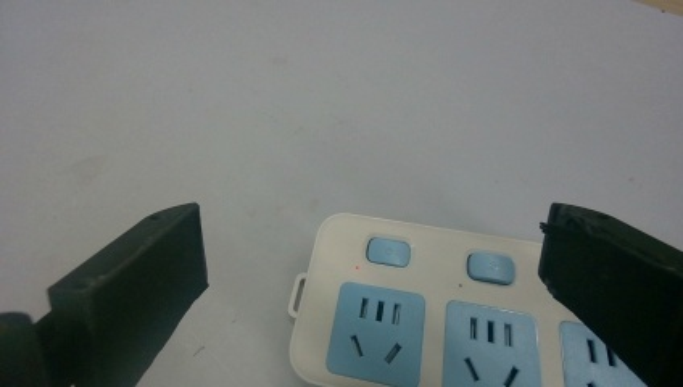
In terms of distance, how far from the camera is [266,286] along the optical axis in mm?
174

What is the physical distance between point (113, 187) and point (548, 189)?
253 mm

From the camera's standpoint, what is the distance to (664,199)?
191mm

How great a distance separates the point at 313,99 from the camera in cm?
23.9

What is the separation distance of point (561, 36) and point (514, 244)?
0.675ft

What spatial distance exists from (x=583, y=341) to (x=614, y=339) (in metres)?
0.070

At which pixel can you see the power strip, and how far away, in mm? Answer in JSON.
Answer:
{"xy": [419, 315], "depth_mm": 135}

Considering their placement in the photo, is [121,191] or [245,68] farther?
[245,68]

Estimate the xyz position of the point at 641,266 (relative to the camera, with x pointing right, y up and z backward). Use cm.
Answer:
(5.6, -1.4, -6.5)

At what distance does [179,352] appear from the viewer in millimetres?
159

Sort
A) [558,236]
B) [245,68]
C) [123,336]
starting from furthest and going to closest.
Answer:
1. [245,68]
2. [558,236]
3. [123,336]

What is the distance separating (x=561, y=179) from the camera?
0.199m

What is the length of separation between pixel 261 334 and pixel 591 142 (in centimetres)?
21.9

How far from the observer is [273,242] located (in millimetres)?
186

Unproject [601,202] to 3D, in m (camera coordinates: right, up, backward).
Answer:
(0.143, -0.005, -0.191)

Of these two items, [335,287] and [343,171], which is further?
[343,171]

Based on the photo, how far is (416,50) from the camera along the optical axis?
10.31 inches

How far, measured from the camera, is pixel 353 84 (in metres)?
0.245
